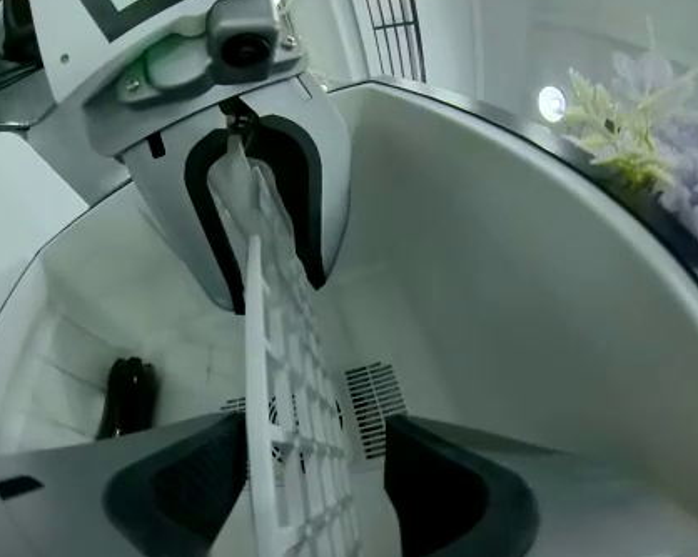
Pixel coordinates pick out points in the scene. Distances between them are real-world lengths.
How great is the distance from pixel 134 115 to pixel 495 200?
153 millimetres

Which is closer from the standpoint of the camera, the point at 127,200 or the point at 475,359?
the point at 475,359

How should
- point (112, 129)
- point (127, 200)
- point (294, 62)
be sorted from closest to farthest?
point (112, 129)
point (294, 62)
point (127, 200)

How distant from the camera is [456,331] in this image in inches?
6.75

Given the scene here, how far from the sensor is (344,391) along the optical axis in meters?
0.234

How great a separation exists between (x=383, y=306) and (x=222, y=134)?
23.5 cm

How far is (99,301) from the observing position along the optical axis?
22.8cm

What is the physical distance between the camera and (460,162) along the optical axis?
0.365 ft

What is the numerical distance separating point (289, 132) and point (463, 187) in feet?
0.278

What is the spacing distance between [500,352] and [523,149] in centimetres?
9.6

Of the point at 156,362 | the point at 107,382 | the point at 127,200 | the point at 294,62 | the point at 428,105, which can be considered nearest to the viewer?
the point at 294,62

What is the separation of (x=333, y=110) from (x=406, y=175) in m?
0.079

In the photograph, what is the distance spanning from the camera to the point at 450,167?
0.121 meters

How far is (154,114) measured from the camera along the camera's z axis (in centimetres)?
7.6

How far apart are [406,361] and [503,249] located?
0.559 feet

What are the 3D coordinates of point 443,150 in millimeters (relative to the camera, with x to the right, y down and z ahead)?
(49, -65, 120)

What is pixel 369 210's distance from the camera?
26.1 cm

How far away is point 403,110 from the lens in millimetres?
144

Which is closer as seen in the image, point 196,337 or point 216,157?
point 216,157

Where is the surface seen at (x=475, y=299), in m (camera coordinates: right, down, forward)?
(0.071, 0.011, 0.137)

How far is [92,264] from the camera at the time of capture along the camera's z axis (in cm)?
20.1

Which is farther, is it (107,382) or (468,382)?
(107,382)

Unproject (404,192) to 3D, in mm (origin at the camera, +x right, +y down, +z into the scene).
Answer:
(43, -64, 186)
